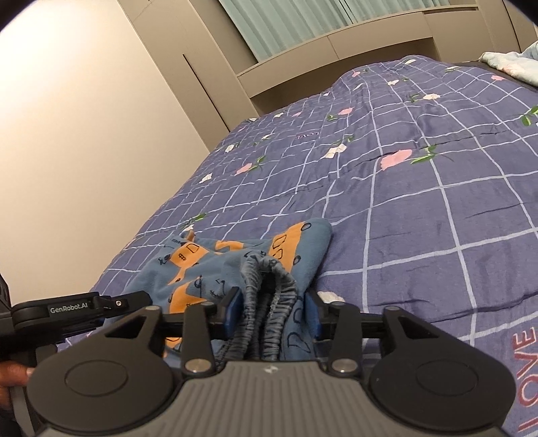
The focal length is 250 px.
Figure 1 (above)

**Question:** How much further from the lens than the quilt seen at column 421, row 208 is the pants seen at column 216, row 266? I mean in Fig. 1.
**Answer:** Depth difference is 3cm.

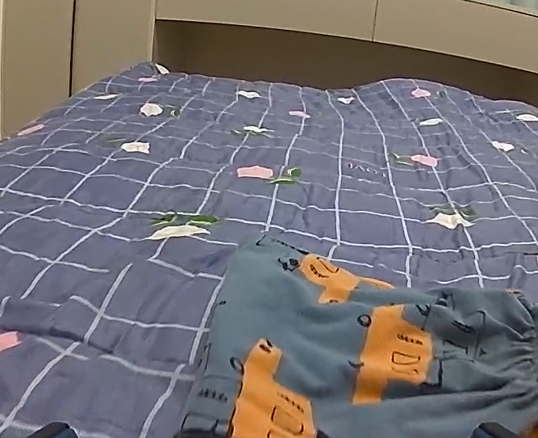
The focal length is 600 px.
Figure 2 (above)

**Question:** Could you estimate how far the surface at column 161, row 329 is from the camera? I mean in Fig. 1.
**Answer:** It's 8cm away.

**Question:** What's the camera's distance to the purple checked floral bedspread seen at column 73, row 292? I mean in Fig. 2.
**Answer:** Close to 39cm.

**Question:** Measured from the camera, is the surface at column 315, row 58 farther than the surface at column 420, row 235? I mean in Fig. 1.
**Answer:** yep

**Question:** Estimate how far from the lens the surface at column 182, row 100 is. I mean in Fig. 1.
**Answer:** Roughly 172cm.

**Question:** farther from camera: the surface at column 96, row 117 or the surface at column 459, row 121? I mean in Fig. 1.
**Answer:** The surface at column 96, row 117 is deeper.

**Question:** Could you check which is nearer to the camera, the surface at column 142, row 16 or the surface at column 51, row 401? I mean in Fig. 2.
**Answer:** Going with the surface at column 51, row 401.

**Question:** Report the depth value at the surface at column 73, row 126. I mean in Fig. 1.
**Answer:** The surface at column 73, row 126 sits about 101cm away.

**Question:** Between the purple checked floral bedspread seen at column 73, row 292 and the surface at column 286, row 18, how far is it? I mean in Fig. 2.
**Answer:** It comes to 162cm.

